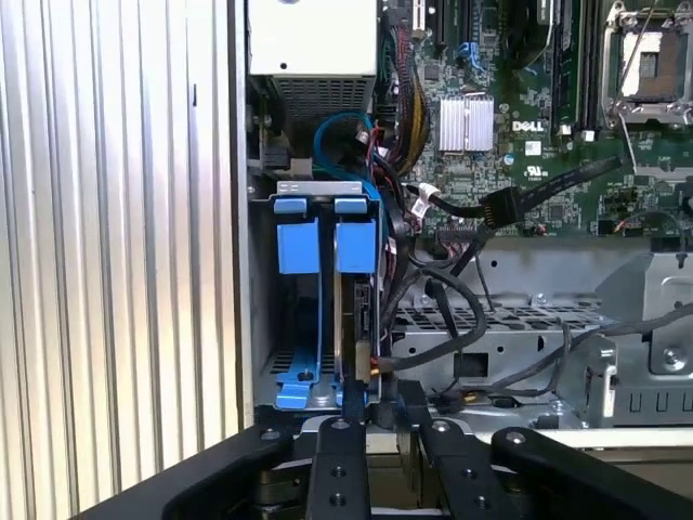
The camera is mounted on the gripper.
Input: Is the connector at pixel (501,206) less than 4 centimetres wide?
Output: Yep.
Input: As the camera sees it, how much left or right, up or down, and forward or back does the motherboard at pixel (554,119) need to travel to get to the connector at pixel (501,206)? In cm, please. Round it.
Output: Left 11 centimetres; down 10 centimetres; back 19 centimetres.
